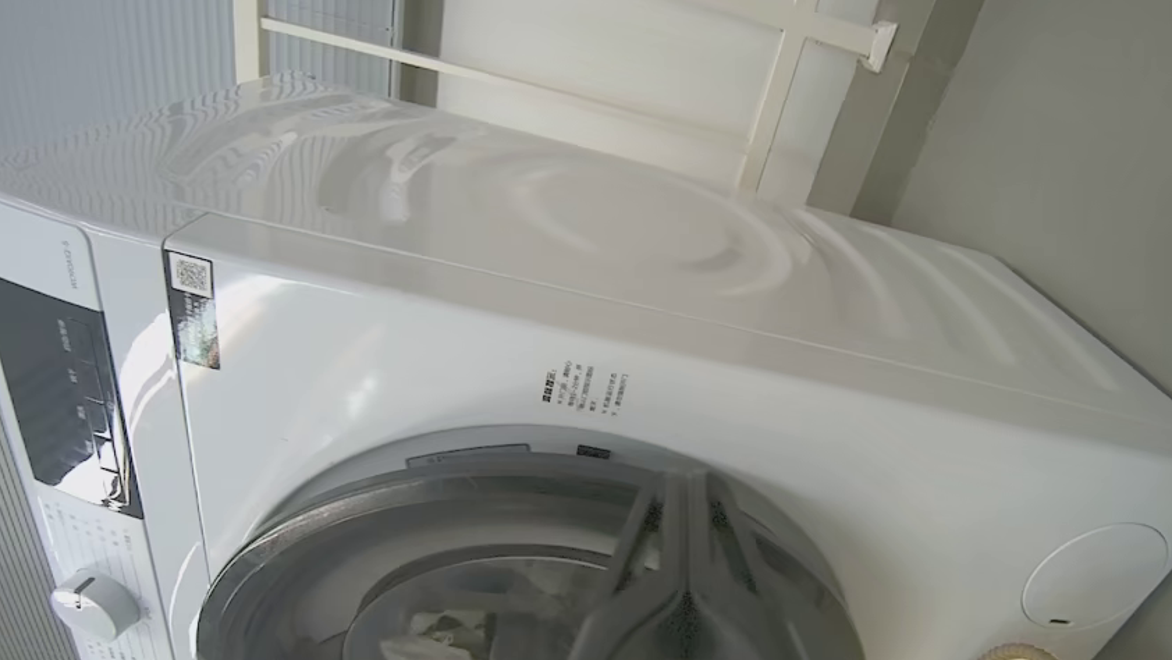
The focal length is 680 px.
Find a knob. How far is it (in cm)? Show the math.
Location: (93, 605)
Edge pixels: (70, 578), (123, 631)
Size in the image = √((123 − 70)² + (631 − 578)²) = 75 px
Real size ≈ 5.1 cm
Distance = focal length × real size / size in the image = 680 × 5.1 / 75 = 46.2 cm
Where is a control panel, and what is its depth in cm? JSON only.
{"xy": [53, 380], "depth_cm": 37.9}
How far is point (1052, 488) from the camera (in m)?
0.42
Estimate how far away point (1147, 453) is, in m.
0.42
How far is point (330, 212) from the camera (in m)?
0.41
